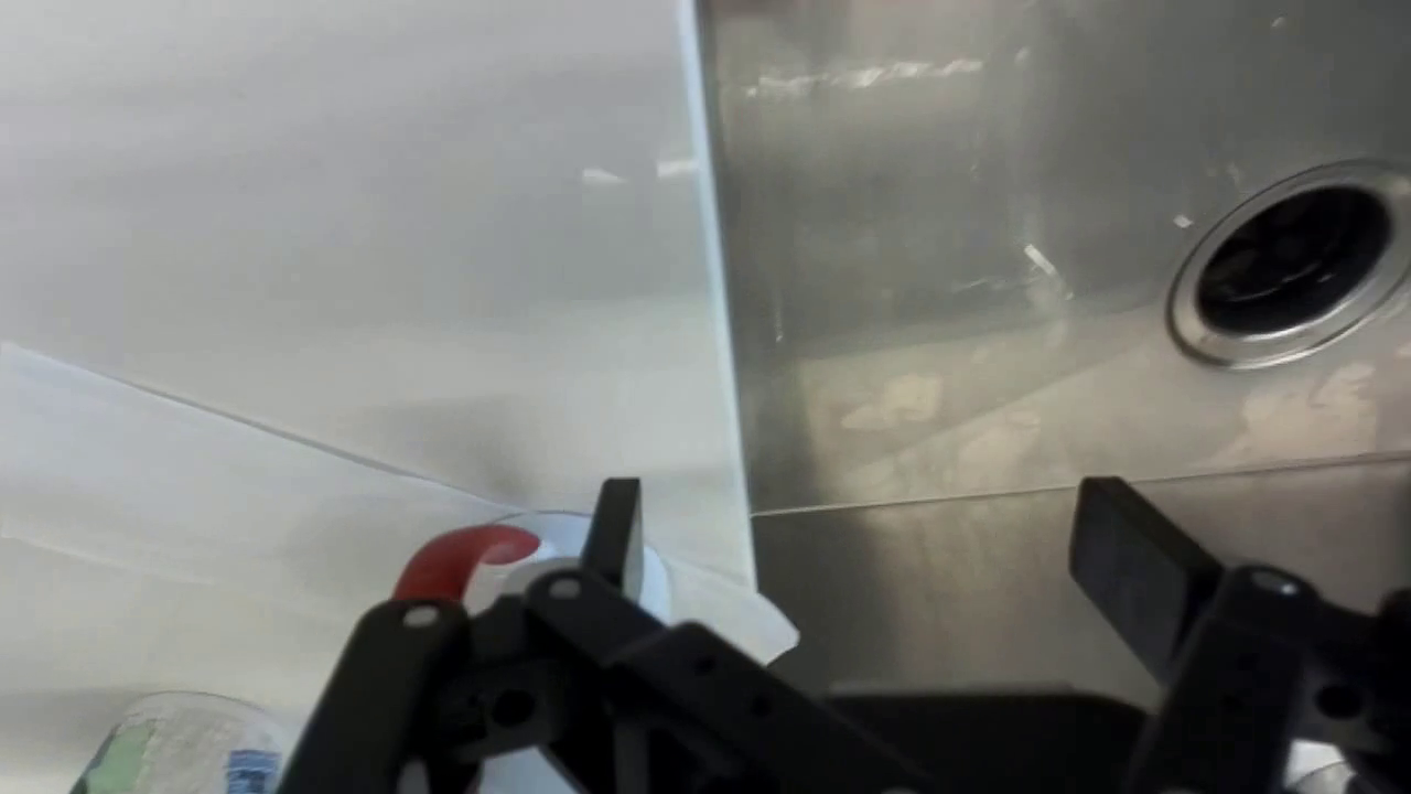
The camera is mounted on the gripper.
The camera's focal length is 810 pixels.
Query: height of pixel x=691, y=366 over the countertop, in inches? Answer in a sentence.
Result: Pixel x=691, y=366 is 0.0 inches above the countertop.
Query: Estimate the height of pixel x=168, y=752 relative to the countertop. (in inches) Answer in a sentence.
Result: Pixel x=168, y=752 is 0.9 inches above the countertop.
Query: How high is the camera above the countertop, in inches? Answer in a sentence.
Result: The lens's height over the countertop is 6.4 inches.
